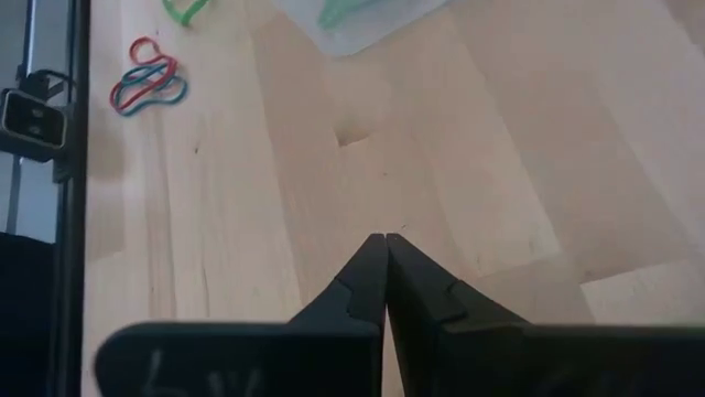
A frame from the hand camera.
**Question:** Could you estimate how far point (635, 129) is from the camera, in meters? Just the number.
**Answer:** 0.171

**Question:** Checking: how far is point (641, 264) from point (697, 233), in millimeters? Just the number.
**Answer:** 25

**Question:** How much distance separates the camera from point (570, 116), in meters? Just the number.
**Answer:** 0.183

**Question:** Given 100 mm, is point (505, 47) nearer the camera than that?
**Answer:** nope

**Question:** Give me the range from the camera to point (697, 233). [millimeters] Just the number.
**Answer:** 152

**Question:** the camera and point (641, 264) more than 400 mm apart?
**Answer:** nope

